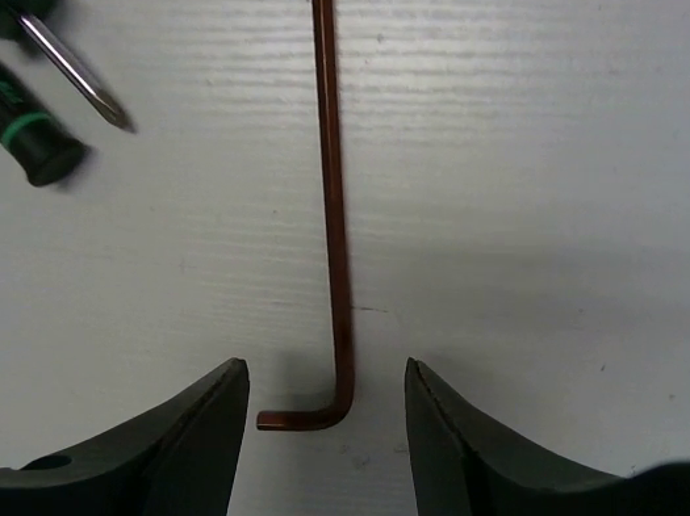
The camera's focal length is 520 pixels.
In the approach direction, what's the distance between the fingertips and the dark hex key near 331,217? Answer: around 4.3 cm
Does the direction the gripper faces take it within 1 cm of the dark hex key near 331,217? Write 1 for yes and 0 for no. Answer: 0
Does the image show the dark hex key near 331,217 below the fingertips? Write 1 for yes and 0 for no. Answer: 0
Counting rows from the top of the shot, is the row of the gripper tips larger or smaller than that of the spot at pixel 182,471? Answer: smaller
